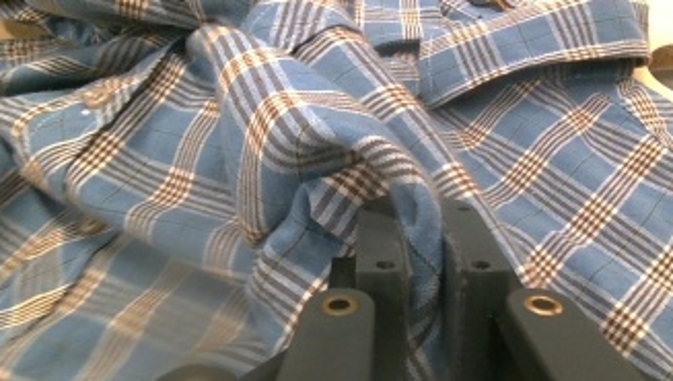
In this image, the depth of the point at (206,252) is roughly 0.177 m.
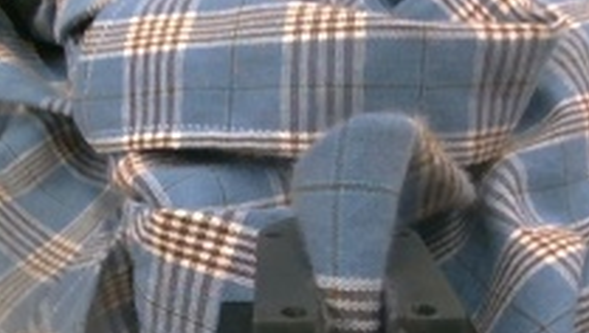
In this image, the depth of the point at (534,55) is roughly 0.172 m.
